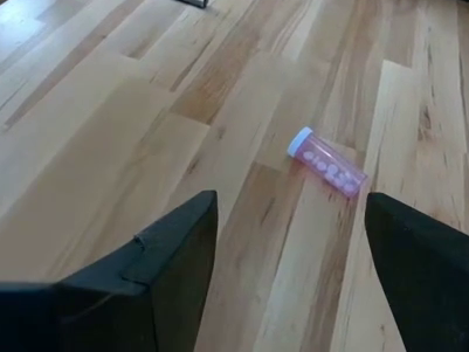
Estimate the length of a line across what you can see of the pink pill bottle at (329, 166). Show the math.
Actual size ≈ 6.4 cm
Opposite edges: (295, 138), (359, 191)
Size in the image = √((359 - 295)² + (191 - 138)²) = 83 px
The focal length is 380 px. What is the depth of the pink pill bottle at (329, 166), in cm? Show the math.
Distance from the camera = focal length · actual size / size in the image = 380 · 6.4 / 83 = 29.3 cm
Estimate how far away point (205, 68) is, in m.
0.360
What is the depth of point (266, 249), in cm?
26.0
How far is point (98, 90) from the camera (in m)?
0.320
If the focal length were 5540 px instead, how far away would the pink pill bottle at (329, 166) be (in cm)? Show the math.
Distance from the camera = focal length · actual size / size in the image = 5540 · 6.4 / 83 = 427.2 cm
